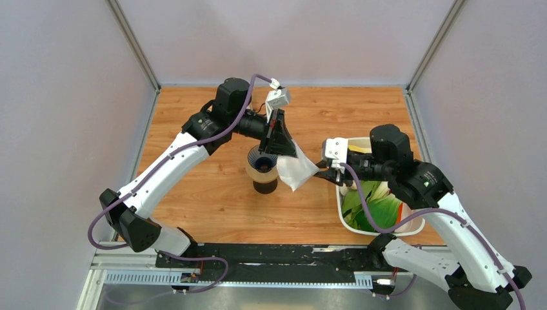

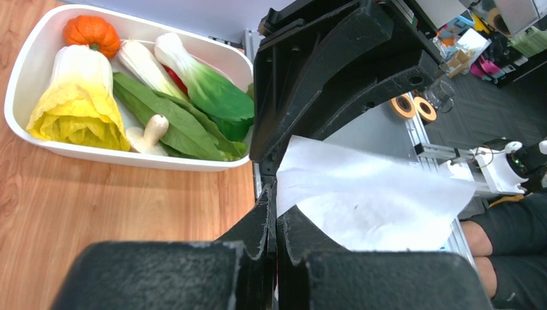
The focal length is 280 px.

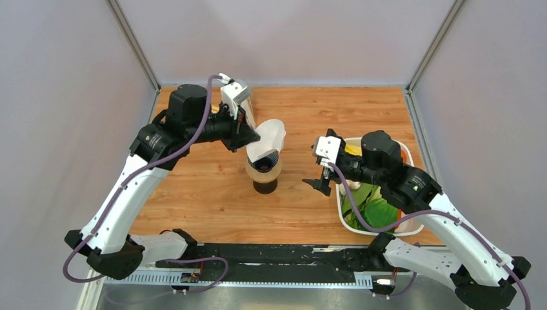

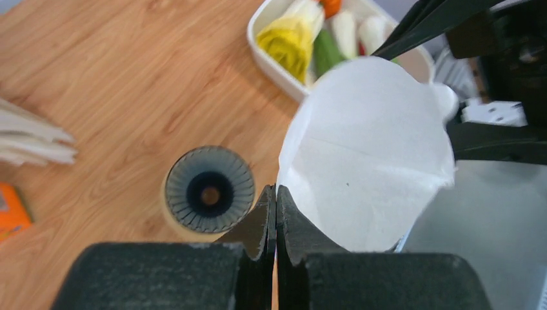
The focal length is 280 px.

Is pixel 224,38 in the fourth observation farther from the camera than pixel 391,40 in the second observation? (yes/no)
Yes.
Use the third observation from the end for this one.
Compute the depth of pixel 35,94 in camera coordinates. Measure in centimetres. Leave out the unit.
40.4
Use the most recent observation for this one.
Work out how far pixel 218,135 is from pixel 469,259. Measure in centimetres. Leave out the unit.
57.7
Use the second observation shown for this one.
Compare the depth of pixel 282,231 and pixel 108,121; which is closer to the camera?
pixel 282,231
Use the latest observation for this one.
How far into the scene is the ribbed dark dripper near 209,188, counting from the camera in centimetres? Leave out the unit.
37.0
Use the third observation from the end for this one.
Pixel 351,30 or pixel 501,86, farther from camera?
pixel 501,86
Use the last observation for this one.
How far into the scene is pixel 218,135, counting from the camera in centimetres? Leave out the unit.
52.1
